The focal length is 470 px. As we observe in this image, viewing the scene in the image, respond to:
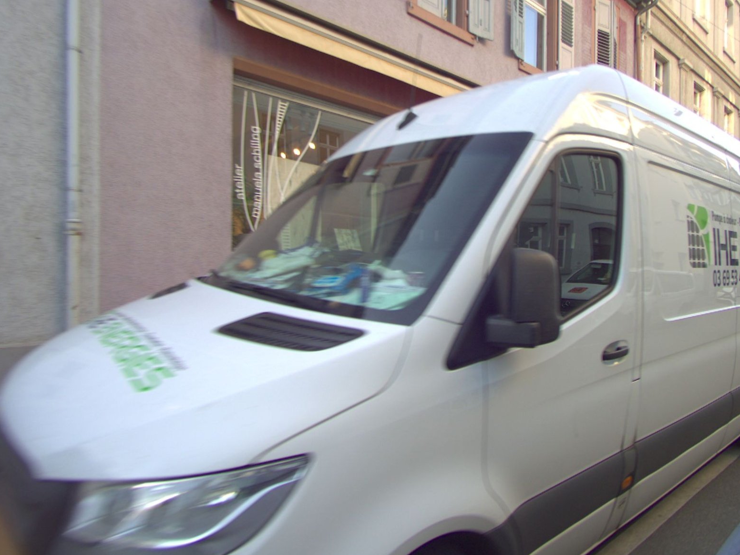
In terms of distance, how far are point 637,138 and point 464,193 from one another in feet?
3.08

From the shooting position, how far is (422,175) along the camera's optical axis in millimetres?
1889

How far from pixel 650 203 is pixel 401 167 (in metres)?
1.28

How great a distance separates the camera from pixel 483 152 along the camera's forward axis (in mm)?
1808

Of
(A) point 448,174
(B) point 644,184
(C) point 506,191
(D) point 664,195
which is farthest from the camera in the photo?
(D) point 664,195

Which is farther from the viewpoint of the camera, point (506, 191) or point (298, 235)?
point (298, 235)

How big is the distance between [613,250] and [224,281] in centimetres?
178

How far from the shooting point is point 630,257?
2.03 meters

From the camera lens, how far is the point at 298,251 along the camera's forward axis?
6.57ft

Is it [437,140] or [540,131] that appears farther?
[437,140]

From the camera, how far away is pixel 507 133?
1784 mm

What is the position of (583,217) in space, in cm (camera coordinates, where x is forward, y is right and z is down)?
(201, 93, -25)

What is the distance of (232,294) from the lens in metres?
1.86

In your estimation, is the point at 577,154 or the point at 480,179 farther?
the point at 577,154

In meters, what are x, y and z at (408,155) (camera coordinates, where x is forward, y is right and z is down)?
(2.06, 0.17, -0.51)

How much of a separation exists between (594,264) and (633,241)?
258 mm

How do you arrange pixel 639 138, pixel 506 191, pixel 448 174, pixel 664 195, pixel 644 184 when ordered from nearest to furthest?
pixel 506 191 → pixel 448 174 → pixel 644 184 → pixel 639 138 → pixel 664 195

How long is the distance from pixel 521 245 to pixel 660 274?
1.09m

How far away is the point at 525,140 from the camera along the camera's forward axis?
5.88 feet

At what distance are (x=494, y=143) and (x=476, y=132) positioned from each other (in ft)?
0.50

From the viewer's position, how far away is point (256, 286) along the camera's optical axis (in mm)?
1934

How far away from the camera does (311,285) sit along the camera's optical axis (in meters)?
1.74

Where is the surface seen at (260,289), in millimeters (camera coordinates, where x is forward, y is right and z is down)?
(1934, -443, 46)
